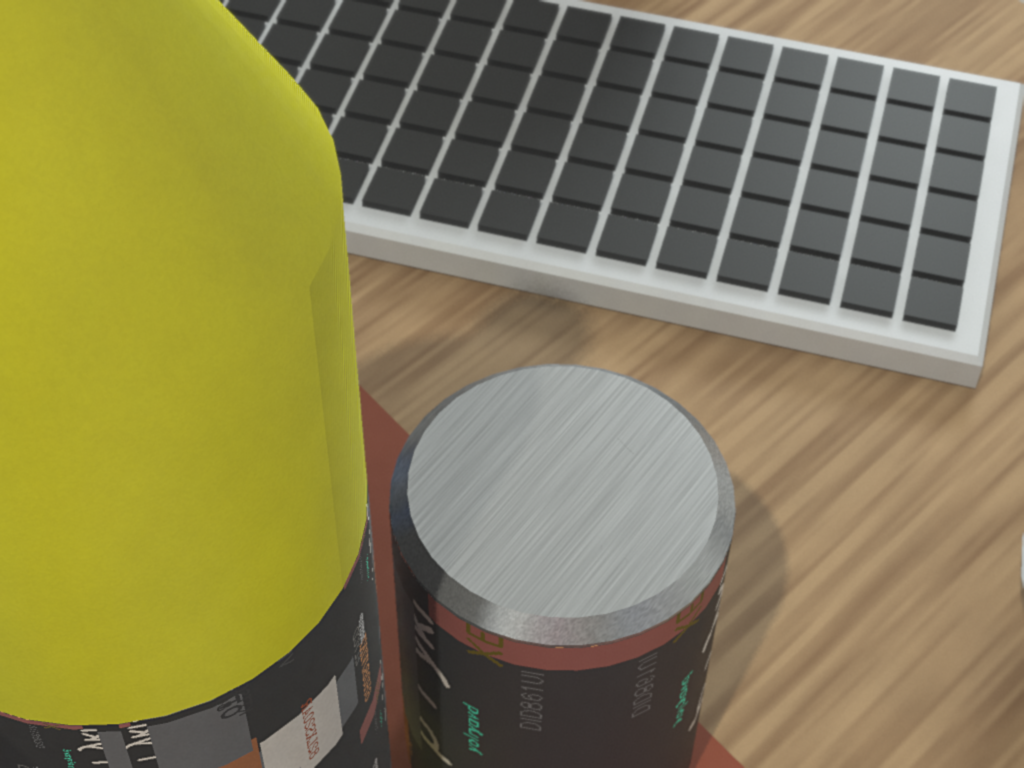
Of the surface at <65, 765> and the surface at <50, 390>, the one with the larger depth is the surface at <65, 765>.
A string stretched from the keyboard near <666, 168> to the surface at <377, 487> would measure 14.6 centimeters.
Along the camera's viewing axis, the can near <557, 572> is 37.1 centimeters out.
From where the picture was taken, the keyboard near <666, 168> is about 58.1 centimeters away.
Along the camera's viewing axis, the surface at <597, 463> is 38.8 centimeters out.
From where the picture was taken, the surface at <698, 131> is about 59.2 centimeters away.
